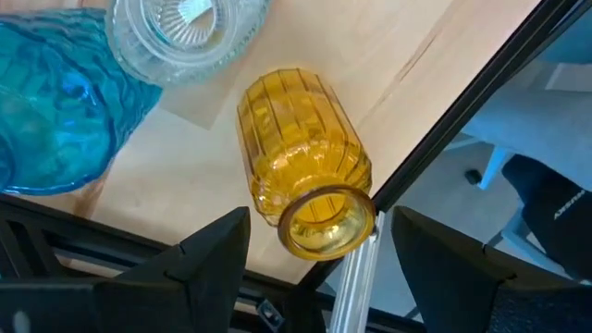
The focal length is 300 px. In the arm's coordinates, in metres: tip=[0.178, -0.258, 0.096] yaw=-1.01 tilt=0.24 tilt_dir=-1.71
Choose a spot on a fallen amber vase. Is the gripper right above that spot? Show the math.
Fallen amber vase: pixel (301, 171)
Going straight down, the gripper lands at: (320, 209)
Error right in the image: about -0.007 m
Error up in the image: about 0.014 m
Image right, in the arm's axes = (cos(yaw), sin(yaw)) = (cos(-1.01), sin(-1.01)) = (0.532, -0.847)
Image up, in the arm's axes = (-sin(yaw), cos(yaw)) = (0.847, 0.532)
Move = error right * image right + error up * image up = -0.007 * (0.532, -0.847) + 0.014 * (0.847, 0.532) = (0.008, 0.013) m
Target = tip + move = (0.178, -0.258) + (0.008, 0.013) = (0.186, -0.245) m
Distance to move = sqrt(0.008^2 + 0.013^2) = 0.015 m
Lined up (within 0.02 m)? 0.015 < 0.02, so yes
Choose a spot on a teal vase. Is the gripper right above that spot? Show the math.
Teal vase: pixel (51, 110)
Going straight down, the gripper lands at: (320, 209)
Error right in the image: about -0.087 m
Error up in the image: about 0.040 m
Image right, in the arm's axes = (cos(yaw), sin(yaw)) = (cos(-1.01), sin(-1.01)) = (0.532, -0.847)
Image up, in the arm's axes = (-sin(yaw), cos(yaw)) = (0.847, 0.532)
Move = error right * image right + error up * image up = -0.087 * (0.532, -0.847) + 0.040 * (0.847, 0.532) = (-0.012, 0.095) m
Target = tip + move = (0.178, -0.258) + (-0.012, 0.095) = (0.166, -0.163) m
Distance to move = sqrt((-0.012)^2 + 0.095^2) = 0.096 m
Lined up (within 0.02 m)? 0.096 >= 0.02, so no
